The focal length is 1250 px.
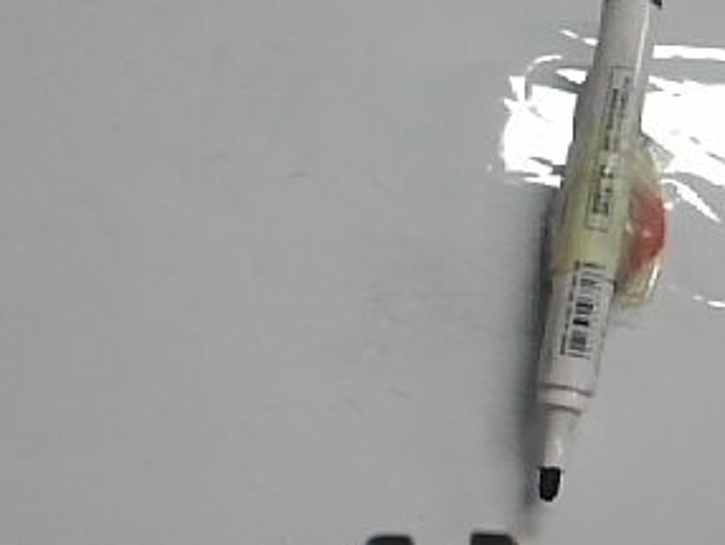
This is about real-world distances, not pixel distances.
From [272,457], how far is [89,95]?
11.0 cm

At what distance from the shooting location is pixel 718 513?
0.30 meters

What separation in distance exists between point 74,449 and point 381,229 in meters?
0.09

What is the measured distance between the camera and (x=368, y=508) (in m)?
0.30

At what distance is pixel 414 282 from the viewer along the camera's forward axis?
1.052 feet

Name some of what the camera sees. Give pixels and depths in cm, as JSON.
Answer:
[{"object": "whiteboard", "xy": [13, 92], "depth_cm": 33.8}, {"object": "white marker", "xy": [594, 231], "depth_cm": 30.3}]

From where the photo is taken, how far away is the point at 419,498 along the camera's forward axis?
30.2cm

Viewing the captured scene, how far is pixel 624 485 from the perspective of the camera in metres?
0.30

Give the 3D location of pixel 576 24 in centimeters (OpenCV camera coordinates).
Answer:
(6.0, -6.9, 34.6)

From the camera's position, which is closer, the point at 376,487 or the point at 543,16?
the point at 376,487

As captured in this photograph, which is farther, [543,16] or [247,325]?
[543,16]

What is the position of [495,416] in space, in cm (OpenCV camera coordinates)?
(3.3, 3.6, 30.9)

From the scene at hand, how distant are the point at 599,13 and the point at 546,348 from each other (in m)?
0.10

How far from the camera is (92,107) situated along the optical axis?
337 mm

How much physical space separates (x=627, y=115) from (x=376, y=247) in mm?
72

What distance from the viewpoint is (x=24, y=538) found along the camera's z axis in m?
0.30

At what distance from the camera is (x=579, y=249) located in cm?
30.2
